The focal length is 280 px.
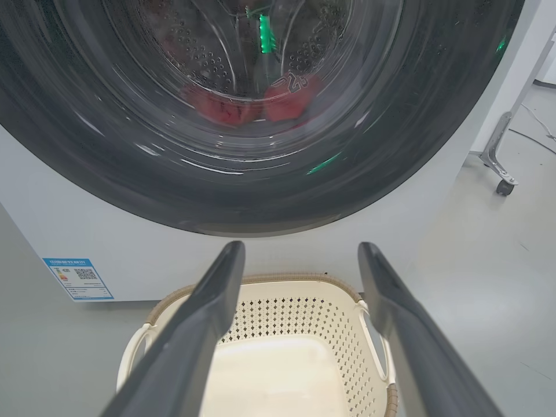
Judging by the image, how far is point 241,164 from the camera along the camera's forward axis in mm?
353

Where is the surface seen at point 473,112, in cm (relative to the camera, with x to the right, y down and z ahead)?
(22.8, -11.4, 31.0)

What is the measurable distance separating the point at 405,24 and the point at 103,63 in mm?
308

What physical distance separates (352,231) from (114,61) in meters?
0.36

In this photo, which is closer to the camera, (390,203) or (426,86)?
(426,86)

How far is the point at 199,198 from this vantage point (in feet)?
1.16

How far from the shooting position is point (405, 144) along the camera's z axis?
290 millimetres

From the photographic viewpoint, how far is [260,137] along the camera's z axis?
0.35 metres

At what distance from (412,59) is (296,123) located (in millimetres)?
137

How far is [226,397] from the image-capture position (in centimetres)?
39.2

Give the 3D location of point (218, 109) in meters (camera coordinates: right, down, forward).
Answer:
(-0.070, -0.116, 0.348)

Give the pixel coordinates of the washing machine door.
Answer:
(81, 156)

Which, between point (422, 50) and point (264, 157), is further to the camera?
point (264, 157)

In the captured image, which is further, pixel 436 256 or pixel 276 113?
pixel 436 256

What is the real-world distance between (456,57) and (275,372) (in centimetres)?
46.1

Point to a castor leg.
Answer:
(501, 167)

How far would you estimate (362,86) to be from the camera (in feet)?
1.00

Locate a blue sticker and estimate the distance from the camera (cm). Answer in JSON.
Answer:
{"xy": [77, 278], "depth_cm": 44.5}

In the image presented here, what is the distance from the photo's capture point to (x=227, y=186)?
1.164 feet

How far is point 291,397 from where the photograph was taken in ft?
1.31
